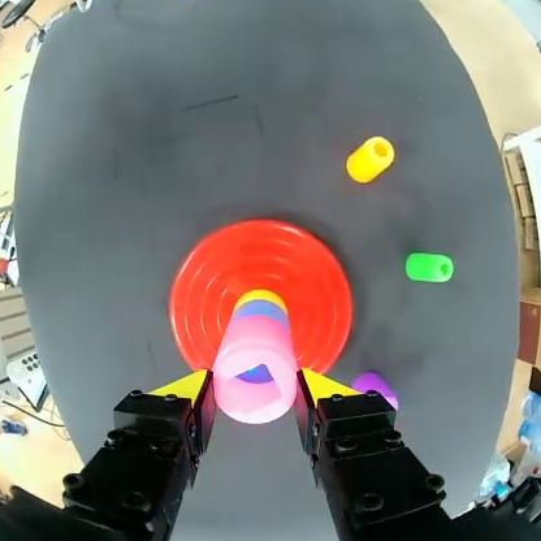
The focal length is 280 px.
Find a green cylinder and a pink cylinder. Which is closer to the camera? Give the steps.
Green cylinder: pixel (425, 268), depth: about 22.9 cm
Pink cylinder: pixel (258, 340), depth: about 11.4 cm
Compare the depths: 11.4 < 22.9
Closer: pink cylinder
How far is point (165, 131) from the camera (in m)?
0.250
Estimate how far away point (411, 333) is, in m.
0.263
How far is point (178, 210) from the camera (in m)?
0.257
